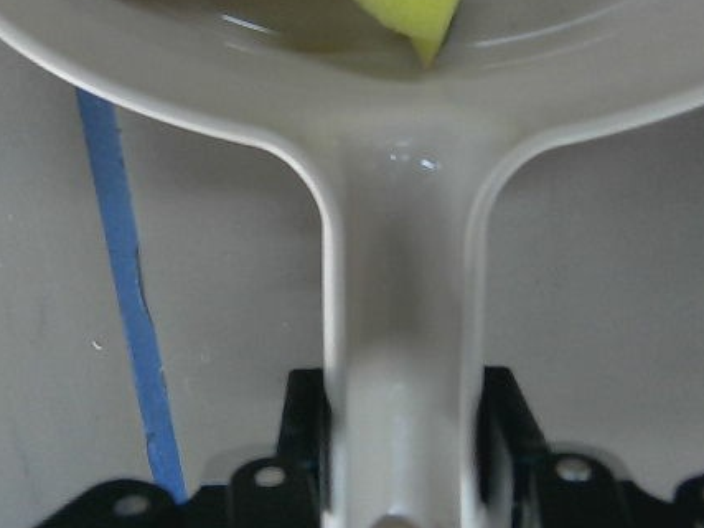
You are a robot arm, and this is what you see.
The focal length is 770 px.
How far do you reckon the spot at x=66, y=83 is from the spot at x=643, y=505?
a. 34.7 cm
b. 66.4 cm
c. 9.5 cm
d. 18.1 cm
Answer: d
Estimate, in the real 3D scene, the distance from the spot at x=635, y=43 to the spot at x=650, y=212.
a. 6.3 cm
b. 13.4 cm
c. 28.4 cm
Answer: a
Estimate how far the spot at x=286, y=30 lies from the spot at x=159, y=431 in the physical scene.
a. 126.2 cm
b. 29.1 cm
c. 60.6 cm
d. 14.0 cm
Answer: d
Would you say the spot at x=284, y=146 or the spot at x=643, y=505 is farther from the camera?
a. the spot at x=284, y=146
b. the spot at x=643, y=505
Answer: a
Tell me which of the spot at x=159, y=431 and the spot at x=66, y=83 is more distant from the lens.
a. the spot at x=159, y=431
b. the spot at x=66, y=83
Answer: a
As seen in the photo, which lies farther from the camera: the spot at x=650, y=212 or the spot at x=635, y=43?
a. the spot at x=650, y=212
b. the spot at x=635, y=43
Answer: a
Camera-to-spot at x=286, y=30 range?
a. 9.7 cm
b. 19.4 cm
Answer: b
